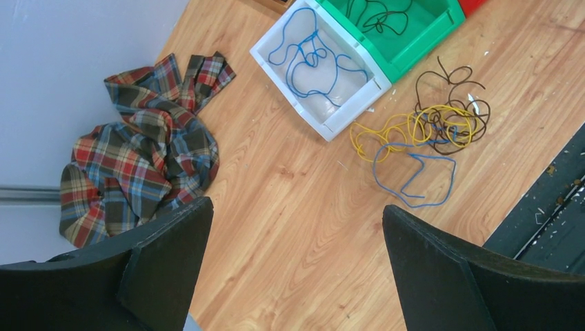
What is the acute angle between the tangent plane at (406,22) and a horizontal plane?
~3°.
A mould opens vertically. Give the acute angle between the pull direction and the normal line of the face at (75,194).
~28°.
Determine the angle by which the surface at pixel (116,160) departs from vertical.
~83°.
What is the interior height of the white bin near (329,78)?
~74 mm.
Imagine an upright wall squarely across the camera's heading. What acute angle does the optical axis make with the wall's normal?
~64°.
